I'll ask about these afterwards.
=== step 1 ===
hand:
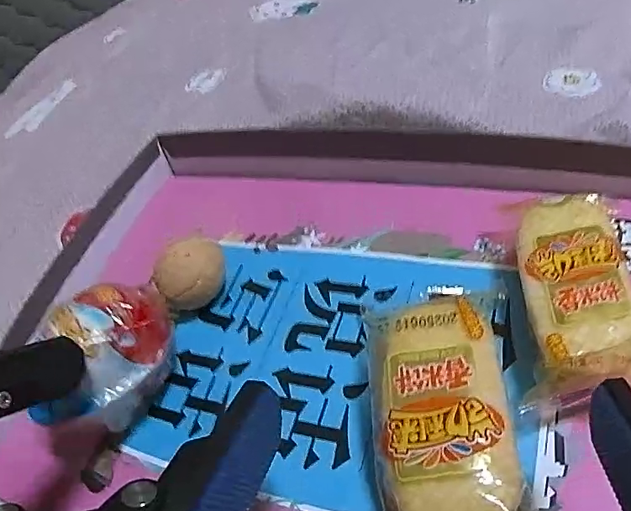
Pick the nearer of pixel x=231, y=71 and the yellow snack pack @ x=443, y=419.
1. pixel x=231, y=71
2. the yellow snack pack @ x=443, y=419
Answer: 2
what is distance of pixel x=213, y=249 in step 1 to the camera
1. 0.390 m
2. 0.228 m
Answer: 2
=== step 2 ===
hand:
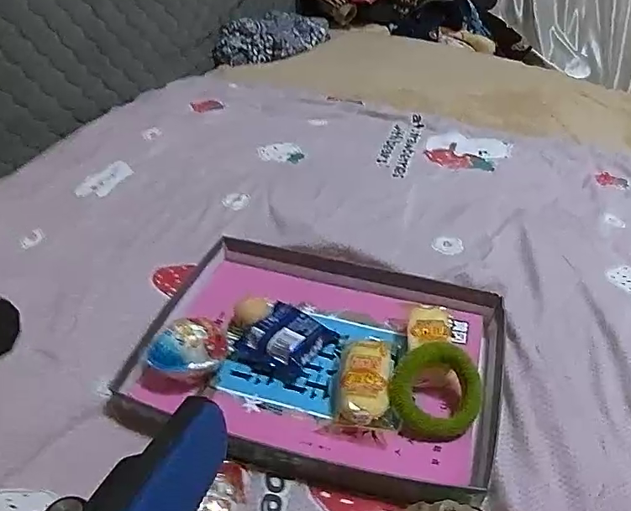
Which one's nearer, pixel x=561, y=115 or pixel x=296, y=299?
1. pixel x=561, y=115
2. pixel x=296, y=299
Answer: 2
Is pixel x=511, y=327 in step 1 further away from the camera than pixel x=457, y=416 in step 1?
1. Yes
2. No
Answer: 1
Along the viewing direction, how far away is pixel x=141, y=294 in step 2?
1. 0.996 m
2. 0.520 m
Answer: 2
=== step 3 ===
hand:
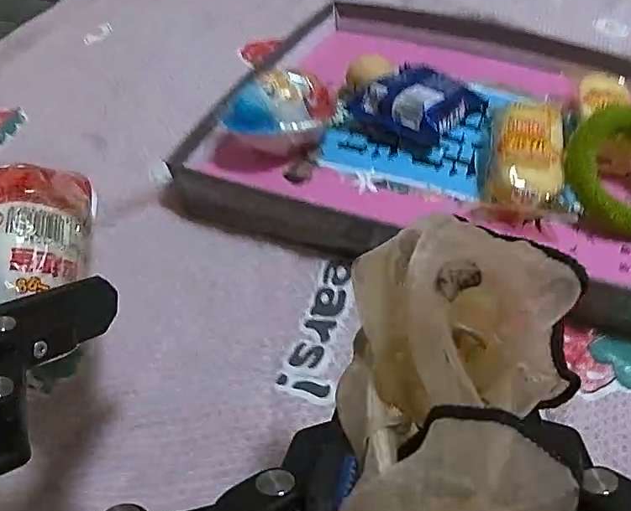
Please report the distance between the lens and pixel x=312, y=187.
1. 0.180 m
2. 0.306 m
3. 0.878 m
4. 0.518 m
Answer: 2
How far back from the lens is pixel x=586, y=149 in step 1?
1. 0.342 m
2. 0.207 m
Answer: 2
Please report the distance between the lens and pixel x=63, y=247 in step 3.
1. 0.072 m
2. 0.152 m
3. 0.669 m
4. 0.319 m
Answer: 2
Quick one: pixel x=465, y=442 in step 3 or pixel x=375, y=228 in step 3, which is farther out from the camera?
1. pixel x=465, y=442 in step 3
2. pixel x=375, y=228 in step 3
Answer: 2
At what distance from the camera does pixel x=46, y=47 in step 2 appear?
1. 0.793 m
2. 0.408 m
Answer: 1
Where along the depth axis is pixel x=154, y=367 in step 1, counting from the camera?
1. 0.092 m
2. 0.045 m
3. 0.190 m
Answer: 3
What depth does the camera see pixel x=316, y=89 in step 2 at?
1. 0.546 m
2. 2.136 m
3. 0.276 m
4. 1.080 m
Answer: 4
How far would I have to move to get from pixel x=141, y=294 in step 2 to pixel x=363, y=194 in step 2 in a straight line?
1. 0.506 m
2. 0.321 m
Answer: 2
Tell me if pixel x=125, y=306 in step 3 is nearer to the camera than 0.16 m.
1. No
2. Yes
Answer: 1
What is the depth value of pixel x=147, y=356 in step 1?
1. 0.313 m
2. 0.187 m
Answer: 2
